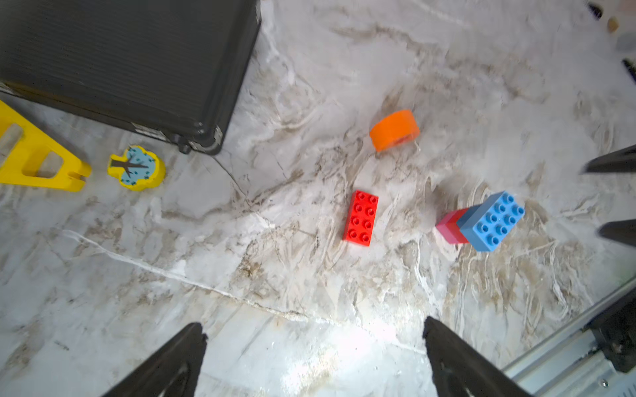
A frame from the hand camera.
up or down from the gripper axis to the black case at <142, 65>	up
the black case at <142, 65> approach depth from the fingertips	0.212 meters
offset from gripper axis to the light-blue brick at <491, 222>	0.192 meters to the right and 0.036 meters down
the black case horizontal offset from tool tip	0.182 meters to the left
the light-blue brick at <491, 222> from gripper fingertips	0.244 meters
